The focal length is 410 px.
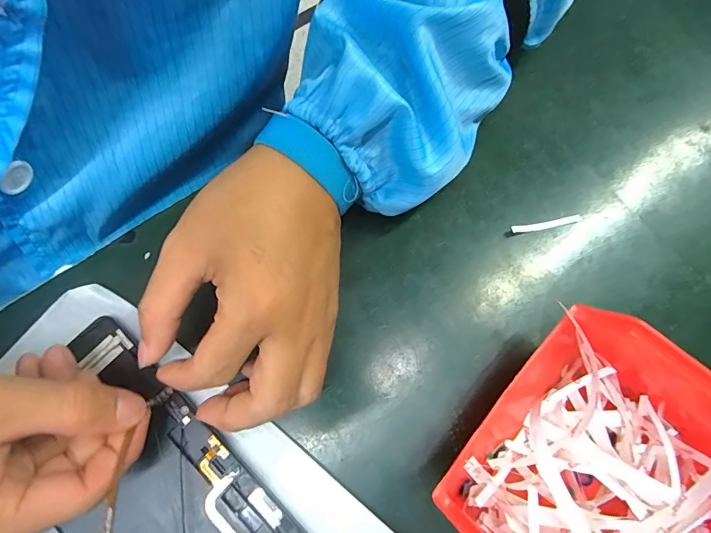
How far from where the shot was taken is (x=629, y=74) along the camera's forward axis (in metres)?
0.306

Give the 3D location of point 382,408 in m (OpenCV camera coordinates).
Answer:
(0.015, 0.081, 0.235)

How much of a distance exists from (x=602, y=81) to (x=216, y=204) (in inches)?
11.58

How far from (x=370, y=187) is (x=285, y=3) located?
10.3 cm

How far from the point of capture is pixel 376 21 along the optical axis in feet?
0.678

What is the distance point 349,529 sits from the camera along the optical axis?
21.3cm

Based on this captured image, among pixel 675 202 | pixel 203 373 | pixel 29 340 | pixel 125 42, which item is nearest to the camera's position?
pixel 203 373

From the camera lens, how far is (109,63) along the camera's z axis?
0.705 ft

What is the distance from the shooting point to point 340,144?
0.205 metres

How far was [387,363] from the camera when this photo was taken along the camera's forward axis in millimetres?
240

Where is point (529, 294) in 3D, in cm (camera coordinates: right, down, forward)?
(10.6, 1.7, 25.2)

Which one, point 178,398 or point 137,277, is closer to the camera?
point 178,398

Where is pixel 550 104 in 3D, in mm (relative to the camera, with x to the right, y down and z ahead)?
(142, -118, 298)

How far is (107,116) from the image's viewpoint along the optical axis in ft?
0.762

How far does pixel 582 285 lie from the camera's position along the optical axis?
0.252 meters

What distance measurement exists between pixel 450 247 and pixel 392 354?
76 millimetres

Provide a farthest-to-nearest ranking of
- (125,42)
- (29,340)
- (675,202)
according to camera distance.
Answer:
(675,202) > (29,340) > (125,42)

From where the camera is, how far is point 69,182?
24.6 cm

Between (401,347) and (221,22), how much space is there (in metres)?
0.203

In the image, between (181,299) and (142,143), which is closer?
(181,299)

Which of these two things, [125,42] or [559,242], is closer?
[125,42]

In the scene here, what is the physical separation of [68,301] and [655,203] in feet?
1.209

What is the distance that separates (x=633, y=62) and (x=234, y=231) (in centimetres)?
32.1
